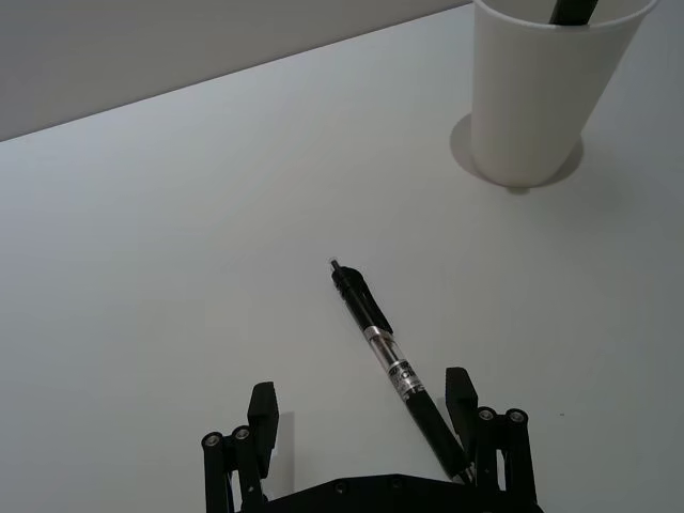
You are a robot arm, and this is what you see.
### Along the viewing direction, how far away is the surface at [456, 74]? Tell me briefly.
Measured from the camera, the surface at [456, 74] is 36.1cm away.

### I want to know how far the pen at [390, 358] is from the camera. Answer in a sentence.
From the viewpoint of this photo, the pen at [390, 358] is 21.5cm away.

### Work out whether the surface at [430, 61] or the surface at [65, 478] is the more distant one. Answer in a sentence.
In terms of distance to the camera, between the surface at [430, 61] and the surface at [65, 478] the larger belongs to the surface at [430, 61].

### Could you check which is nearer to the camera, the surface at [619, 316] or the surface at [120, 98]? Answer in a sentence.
Out of the surface at [619, 316] and the surface at [120, 98], closest to the camera is the surface at [619, 316].

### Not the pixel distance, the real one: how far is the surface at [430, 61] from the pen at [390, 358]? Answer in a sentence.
Taking depth into account, the surface at [430, 61] and the pen at [390, 358] are 28.2cm apart.

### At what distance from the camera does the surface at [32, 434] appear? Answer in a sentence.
The surface at [32, 434] has a depth from the camera of 21.0cm.

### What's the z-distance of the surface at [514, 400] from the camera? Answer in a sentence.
In this image, the depth of the surface at [514, 400] is roughly 20.2cm.

